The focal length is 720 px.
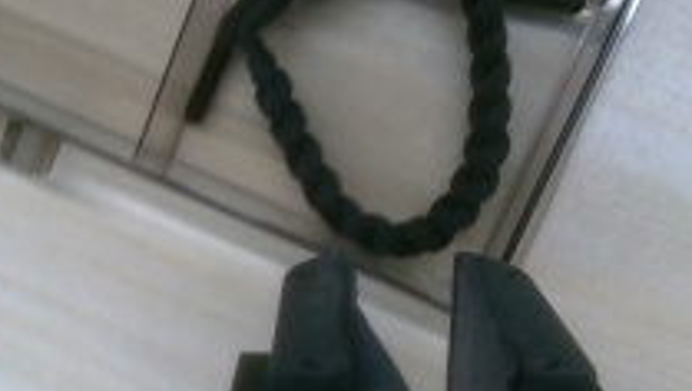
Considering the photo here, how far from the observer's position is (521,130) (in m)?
0.15

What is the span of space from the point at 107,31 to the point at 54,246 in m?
0.05

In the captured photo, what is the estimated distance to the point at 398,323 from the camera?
0.16m

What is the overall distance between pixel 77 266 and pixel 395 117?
79 millimetres

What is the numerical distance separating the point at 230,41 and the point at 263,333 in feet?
0.21

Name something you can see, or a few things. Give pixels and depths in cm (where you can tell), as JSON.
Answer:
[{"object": "box wall", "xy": [600, 51], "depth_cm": 15.3}, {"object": "bracelet", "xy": [481, 101]}]

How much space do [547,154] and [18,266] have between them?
0.12 meters

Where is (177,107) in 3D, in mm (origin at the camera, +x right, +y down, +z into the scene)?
(-37, -19, 160)

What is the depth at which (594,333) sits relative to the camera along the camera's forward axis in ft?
0.50

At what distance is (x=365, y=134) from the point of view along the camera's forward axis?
0.514 feet

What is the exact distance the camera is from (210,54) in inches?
6.21

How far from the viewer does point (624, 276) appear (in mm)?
152

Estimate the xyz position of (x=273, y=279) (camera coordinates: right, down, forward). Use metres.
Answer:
(-0.016, 0.019, 0.158)

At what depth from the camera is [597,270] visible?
15.3 cm

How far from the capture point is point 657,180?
0.498 ft
